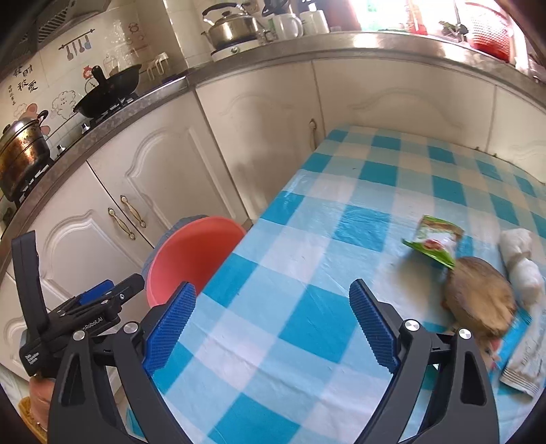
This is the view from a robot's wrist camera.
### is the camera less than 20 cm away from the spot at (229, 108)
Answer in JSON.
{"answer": false}

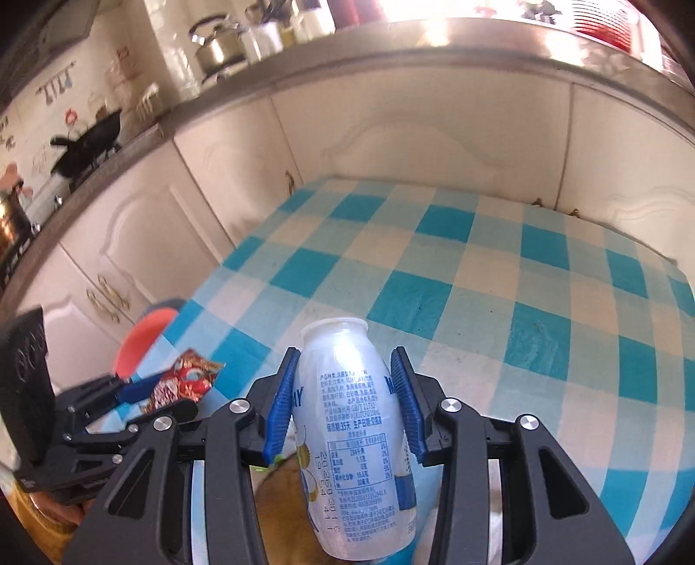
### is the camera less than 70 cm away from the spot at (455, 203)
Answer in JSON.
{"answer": true}

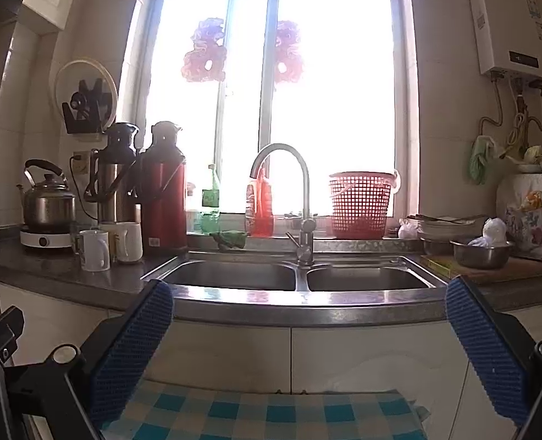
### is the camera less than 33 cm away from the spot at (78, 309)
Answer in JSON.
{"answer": false}

